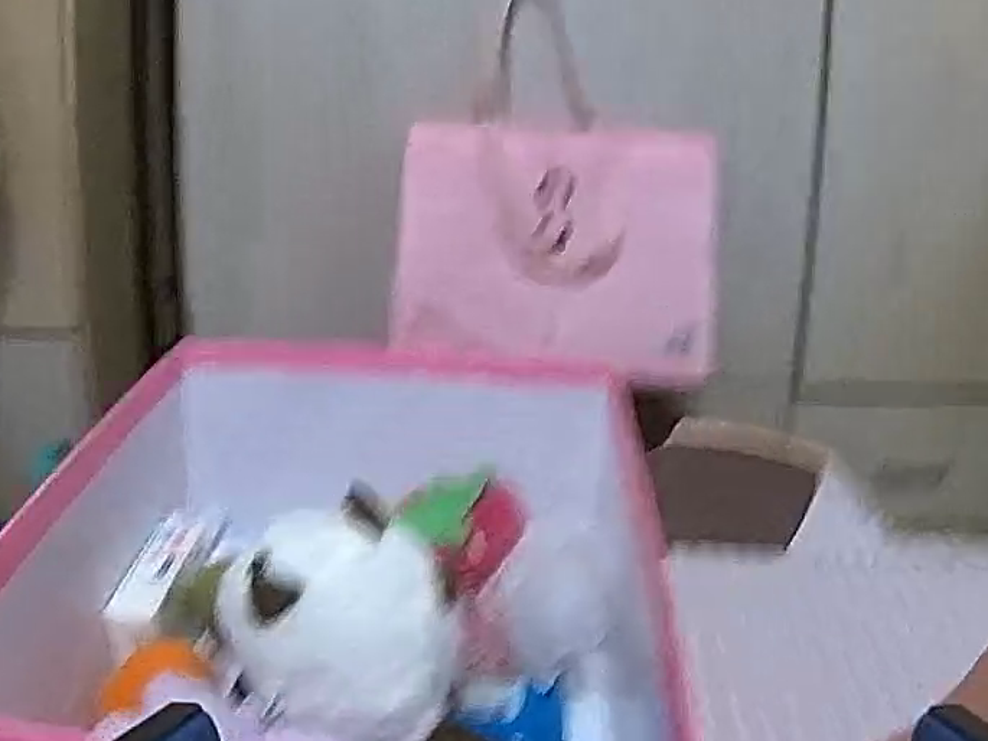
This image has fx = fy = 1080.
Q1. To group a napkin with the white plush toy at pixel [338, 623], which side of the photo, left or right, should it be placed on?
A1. Left

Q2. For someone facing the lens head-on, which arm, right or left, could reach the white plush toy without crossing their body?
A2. Right

